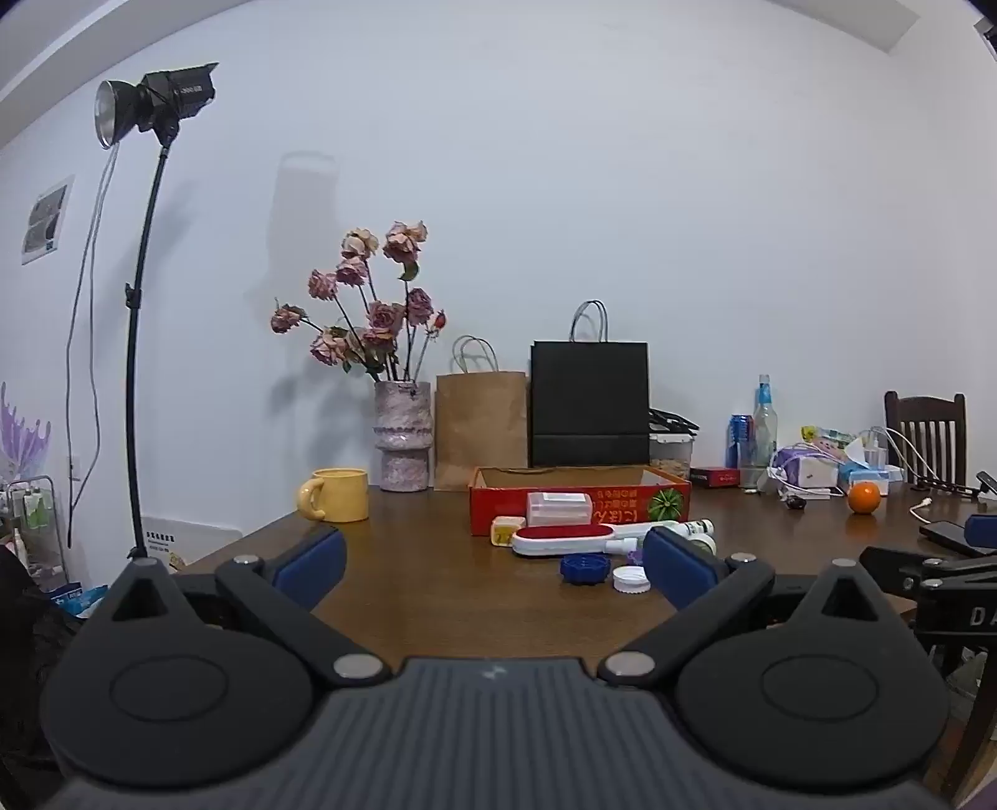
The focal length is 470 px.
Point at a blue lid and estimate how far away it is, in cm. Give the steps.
Position in the image: (579, 569)
Endpoints: (559, 569), (609, 569)
Span in pixels = 609 − 559 = 50 px
Physical span ≈ 5.2 cm
Depth = focal length × physical span ÷ span in pixels = 470 × 5.2 ÷ 50 = 48.9 cm
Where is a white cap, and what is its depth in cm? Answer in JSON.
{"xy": [628, 577], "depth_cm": 43.0}
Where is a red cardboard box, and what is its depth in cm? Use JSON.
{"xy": [621, 493], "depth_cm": 64.3}
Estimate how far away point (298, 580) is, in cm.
10.1
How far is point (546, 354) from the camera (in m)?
0.980
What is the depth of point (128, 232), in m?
1.122
